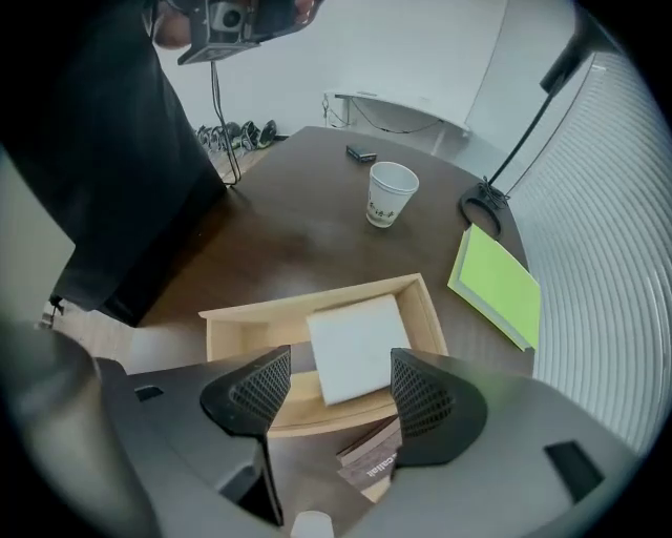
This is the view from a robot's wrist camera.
sensor-to-tissues seen at column 356, row 342 distance:
15 cm
viewer distance to the surface at column 431, row 231:
28 cm
more distant: the holder seen at column 247, row 318 or the surface at column 426, row 211:
the surface at column 426, row 211
the surface at column 455, row 151 depth:
103 cm
